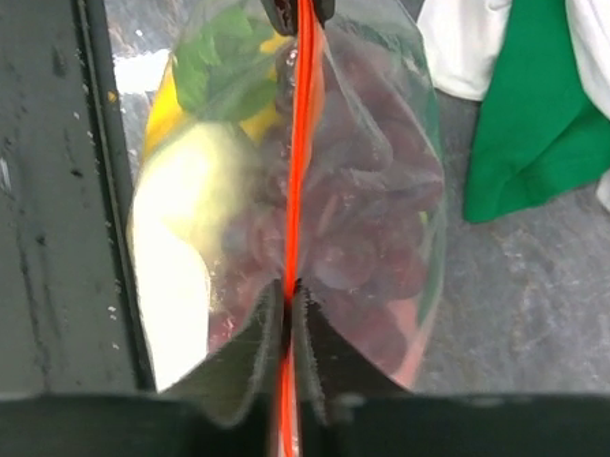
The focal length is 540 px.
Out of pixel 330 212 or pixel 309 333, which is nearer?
pixel 309 333

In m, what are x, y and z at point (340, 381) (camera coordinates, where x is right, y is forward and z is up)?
(0.006, 0.083, -0.024)

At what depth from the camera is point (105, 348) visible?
0.360 meters

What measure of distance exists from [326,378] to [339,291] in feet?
0.277

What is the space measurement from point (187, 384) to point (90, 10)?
0.335 metres

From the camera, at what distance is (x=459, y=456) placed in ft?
0.107

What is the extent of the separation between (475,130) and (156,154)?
0.235 meters

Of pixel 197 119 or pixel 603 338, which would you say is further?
pixel 603 338

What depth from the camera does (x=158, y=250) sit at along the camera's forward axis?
174 mm

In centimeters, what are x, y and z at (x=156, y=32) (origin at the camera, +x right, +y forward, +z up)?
(-9.8, 34.6, 12.9)

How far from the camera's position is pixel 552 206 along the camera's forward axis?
1.182 ft

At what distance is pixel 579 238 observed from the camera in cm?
36.2

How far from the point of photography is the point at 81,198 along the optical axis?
0.352m

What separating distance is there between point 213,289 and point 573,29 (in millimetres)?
239

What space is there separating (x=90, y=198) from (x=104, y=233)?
2.5 centimetres

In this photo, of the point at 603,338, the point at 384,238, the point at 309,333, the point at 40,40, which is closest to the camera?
the point at 309,333

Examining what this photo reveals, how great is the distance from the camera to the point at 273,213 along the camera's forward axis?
16.7cm

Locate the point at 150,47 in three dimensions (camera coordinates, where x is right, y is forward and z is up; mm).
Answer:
(-101, 347, 119)

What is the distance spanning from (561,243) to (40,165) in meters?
0.353

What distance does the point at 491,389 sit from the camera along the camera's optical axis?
36.9cm

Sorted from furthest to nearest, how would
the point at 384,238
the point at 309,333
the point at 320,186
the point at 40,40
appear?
the point at 40,40, the point at 384,238, the point at 320,186, the point at 309,333

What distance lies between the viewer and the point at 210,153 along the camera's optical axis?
0.588 ft

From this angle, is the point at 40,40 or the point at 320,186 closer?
the point at 320,186
